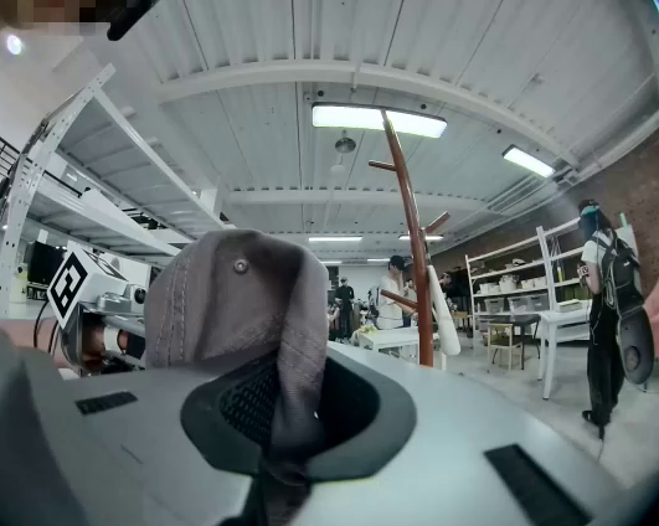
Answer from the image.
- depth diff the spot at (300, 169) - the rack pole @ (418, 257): 2.00 m
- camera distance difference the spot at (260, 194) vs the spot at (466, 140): 1.02 m
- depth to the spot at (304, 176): 2.63 m
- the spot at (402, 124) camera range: 1.33 m
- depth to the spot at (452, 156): 2.19 m
